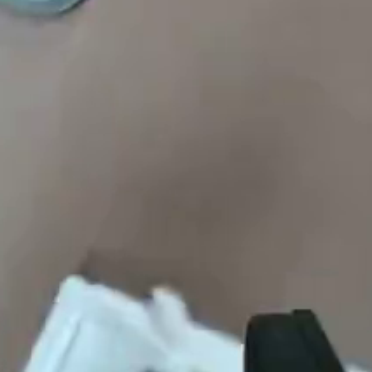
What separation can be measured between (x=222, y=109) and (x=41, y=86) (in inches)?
4.33

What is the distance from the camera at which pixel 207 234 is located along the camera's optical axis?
0.42m

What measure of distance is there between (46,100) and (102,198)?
6.7 cm

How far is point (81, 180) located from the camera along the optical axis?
403 mm

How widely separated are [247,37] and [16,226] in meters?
0.18

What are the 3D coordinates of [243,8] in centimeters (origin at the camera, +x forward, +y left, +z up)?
(40.5, -3.5, 10.8)

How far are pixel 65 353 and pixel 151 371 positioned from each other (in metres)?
0.05

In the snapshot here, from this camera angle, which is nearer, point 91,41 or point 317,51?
point 91,41

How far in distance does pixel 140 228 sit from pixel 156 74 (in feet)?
0.31

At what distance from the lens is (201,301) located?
42.8 centimetres

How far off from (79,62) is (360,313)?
0.24 metres

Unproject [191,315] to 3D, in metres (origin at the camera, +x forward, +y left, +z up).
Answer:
(0.427, -0.003, -0.079)

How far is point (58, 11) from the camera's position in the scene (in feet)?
1.26

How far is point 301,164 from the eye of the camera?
0.43 m

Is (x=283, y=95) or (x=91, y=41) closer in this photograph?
(x=91, y=41)

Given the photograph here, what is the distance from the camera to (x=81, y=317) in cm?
41.1

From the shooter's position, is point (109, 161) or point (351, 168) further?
point (351, 168)

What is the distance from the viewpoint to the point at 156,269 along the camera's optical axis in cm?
42.0

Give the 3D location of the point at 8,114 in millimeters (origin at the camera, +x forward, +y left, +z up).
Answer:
(389, 104, 42)

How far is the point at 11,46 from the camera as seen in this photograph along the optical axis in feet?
1.26

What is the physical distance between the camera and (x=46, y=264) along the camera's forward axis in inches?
16.03
